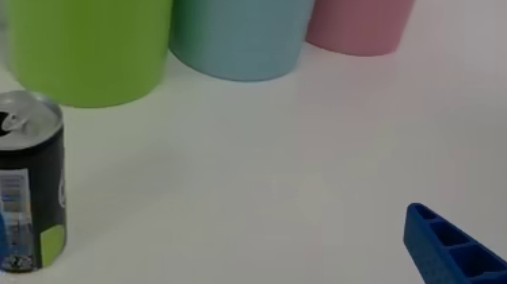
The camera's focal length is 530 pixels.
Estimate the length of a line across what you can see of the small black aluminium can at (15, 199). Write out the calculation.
Real span: about 11.0 cm
Endpoints: (12, 91), (17, 271)
Span in pixels = sqrt((17 - 12)^2 + (271 - 91)^2) = 180 px
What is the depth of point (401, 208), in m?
0.412
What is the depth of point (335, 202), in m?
0.413
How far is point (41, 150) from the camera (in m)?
0.285
